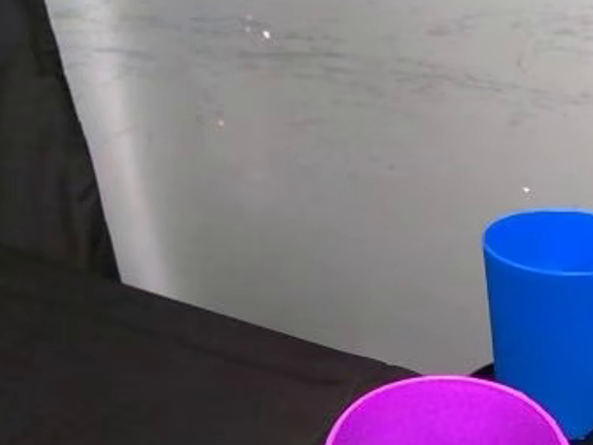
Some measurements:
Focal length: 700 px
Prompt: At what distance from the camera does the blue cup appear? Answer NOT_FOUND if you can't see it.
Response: 9.4 inches

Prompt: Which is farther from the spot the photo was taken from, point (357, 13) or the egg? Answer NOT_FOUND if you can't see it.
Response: NOT_FOUND

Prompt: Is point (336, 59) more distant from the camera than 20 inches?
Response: yes

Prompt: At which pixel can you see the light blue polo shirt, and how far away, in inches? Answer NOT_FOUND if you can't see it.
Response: NOT_FOUND

